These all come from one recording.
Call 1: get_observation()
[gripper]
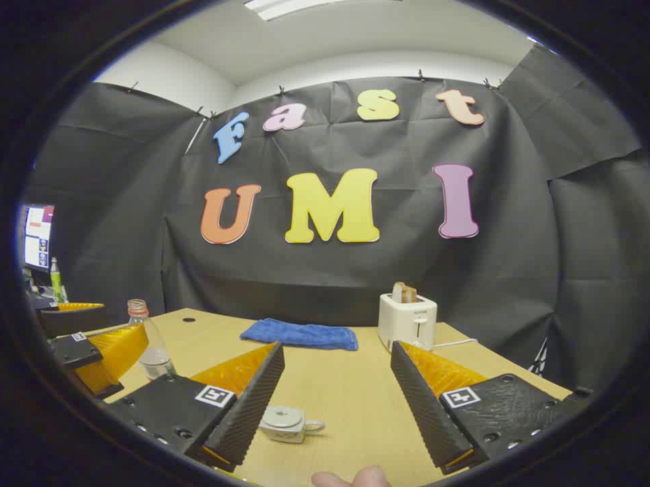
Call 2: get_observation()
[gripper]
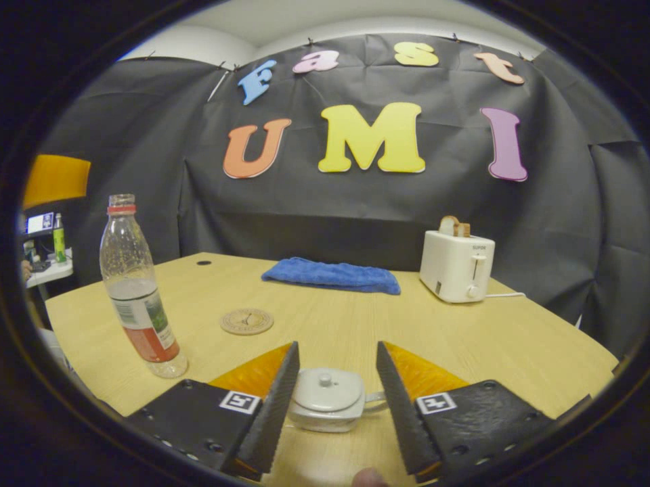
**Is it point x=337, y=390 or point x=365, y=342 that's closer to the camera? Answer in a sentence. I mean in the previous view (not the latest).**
Point x=337, y=390 is closer to the camera.

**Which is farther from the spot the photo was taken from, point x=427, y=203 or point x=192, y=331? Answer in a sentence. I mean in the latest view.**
Point x=427, y=203 is deeper.

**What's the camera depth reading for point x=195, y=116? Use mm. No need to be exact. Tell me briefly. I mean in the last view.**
853 mm.

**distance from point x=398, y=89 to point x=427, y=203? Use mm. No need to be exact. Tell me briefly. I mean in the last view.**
Roughly 533 mm in a straight line.

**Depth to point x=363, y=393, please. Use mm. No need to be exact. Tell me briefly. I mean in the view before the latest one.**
322 mm or so.

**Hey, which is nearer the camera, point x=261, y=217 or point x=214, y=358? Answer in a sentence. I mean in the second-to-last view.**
The nearer one is point x=214, y=358.

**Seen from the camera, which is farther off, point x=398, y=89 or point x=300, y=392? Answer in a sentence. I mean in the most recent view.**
Point x=398, y=89 is the more distant one.

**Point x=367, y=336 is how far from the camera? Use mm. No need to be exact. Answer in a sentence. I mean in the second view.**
Its depth is about 302 mm.

